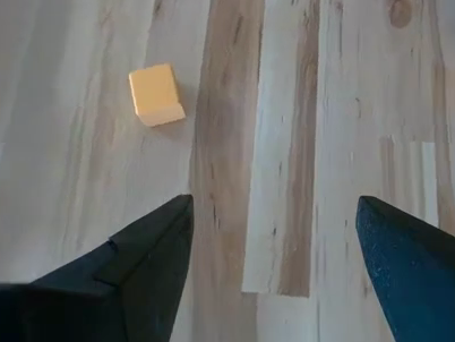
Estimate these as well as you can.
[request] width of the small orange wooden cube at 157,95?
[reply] 3.0 cm.
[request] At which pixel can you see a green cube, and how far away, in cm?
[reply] No green cube visible.
